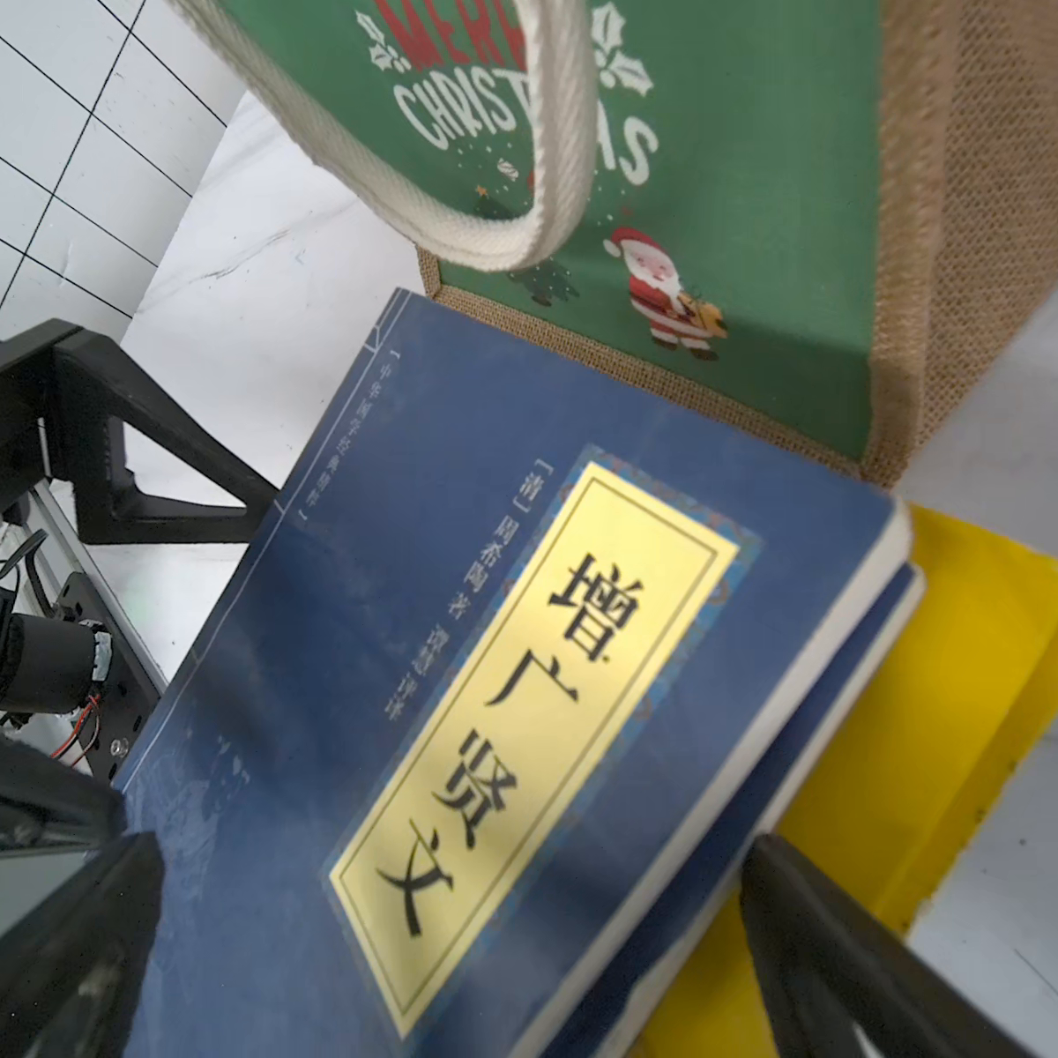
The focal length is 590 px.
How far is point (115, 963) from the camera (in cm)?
8.2
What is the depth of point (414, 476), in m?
0.14
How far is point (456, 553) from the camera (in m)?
0.12
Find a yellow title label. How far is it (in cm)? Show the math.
Location: (616, 582)
Edge pixels: (367, 960), (666, 503)
Apparent size = √((666 − 367)² + (960 − 503)²) = 546 px
Real size ≈ 8.9 cm
Distance from the camera = focal length × real size / apparent size = 590 × 8.9 / 546 = 9.6 cm
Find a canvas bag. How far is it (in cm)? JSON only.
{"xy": [769, 204], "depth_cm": 13.6}
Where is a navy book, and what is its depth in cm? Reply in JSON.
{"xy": [552, 589], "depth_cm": 10.4}
